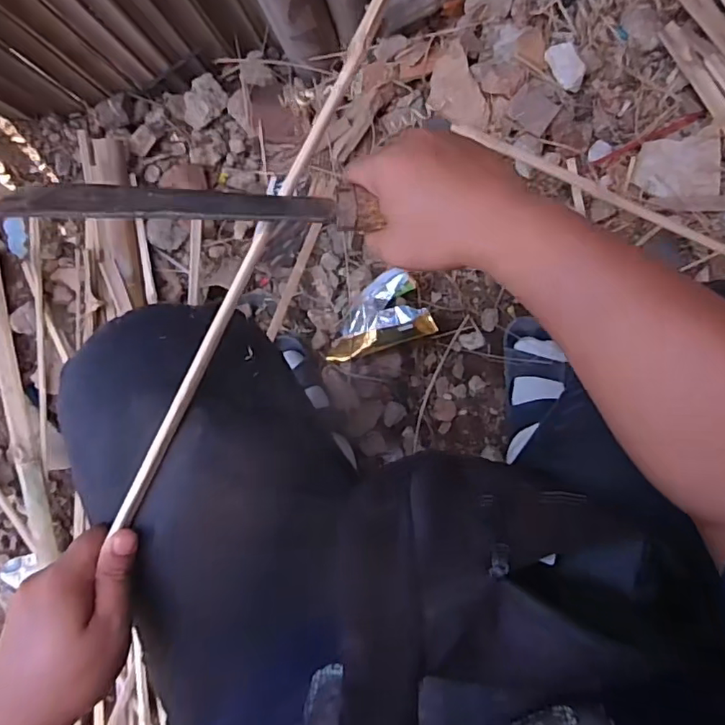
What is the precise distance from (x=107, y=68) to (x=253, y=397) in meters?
0.557

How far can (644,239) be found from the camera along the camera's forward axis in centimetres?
69.8

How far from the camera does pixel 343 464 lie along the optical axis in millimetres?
449

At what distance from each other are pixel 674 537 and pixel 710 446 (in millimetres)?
69

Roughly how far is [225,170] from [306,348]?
27.0cm

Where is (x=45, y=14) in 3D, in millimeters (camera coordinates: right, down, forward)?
(-358, -395, 607)

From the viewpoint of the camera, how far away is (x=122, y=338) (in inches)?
15.98

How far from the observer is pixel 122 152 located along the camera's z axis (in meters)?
0.725

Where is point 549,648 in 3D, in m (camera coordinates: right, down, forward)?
(0.084, 0.127, 0.255)

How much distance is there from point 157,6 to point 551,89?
1.636ft

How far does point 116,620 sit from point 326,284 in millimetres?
495

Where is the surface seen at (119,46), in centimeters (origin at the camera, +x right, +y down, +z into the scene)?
(-30.6, -40.0, 67.7)

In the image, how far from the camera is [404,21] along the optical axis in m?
0.667

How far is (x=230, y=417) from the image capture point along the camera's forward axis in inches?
16.20

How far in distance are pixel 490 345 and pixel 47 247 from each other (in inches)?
24.24

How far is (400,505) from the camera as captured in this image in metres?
0.330

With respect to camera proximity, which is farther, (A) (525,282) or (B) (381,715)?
(A) (525,282)

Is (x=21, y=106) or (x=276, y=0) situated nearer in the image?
(x=276, y=0)

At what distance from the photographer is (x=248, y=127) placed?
2.401ft

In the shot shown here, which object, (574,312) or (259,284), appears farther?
(259,284)

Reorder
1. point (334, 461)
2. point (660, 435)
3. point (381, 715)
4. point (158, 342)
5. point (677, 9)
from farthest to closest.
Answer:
point (677, 9), point (334, 461), point (158, 342), point (660, 435), point (381, 715)

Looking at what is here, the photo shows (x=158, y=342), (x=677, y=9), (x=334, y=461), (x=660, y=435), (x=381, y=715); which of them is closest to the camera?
(x=381, y=715)

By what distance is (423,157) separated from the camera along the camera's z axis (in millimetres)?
324
